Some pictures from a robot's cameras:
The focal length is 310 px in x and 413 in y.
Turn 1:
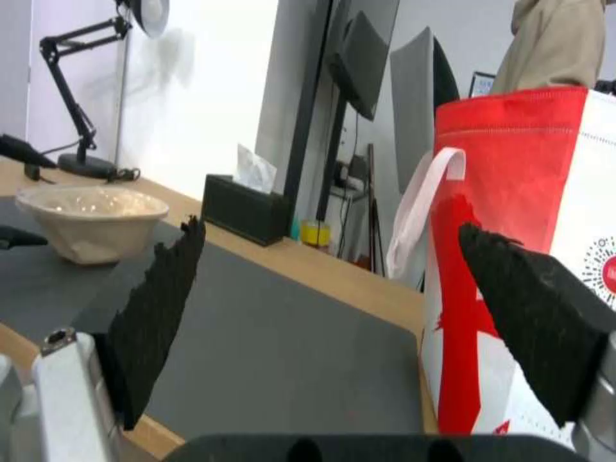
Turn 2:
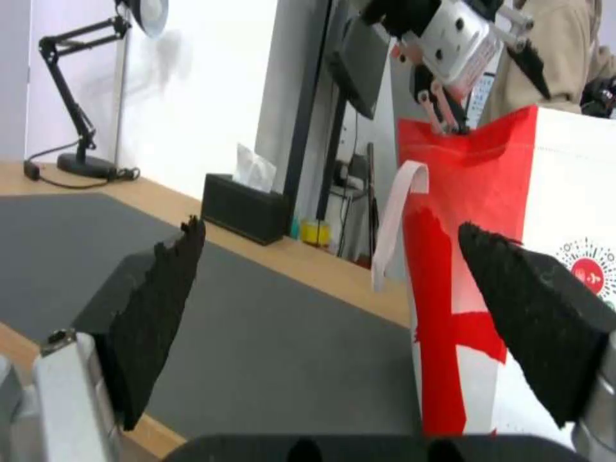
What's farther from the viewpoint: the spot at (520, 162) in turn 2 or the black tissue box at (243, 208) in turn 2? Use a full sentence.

Seen from the camera, of the spot at (520, 162) in turn 2 and the black tissue box at (243, 208) in turn 2 the further one is the black tissue box at (243, 208) in turn 2.

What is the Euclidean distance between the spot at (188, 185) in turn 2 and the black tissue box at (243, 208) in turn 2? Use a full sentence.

Going straight from the spot at (188, 185) in turn 2 to the black tissue box at (243, 208) in turn 2 covers 10.9 inches.

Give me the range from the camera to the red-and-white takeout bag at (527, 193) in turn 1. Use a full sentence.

The range from the camera to the red-and-white takeout bag at (527, 193) in turn 1 is 9.7 inches.

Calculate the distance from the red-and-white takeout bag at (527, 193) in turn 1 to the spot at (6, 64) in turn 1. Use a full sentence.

In the real scene, the red-and-white takeout bag at (527, 193) in turn 1 and the spot at (6, 64) in turn 1 are separated by 64.1 inches, point to point.

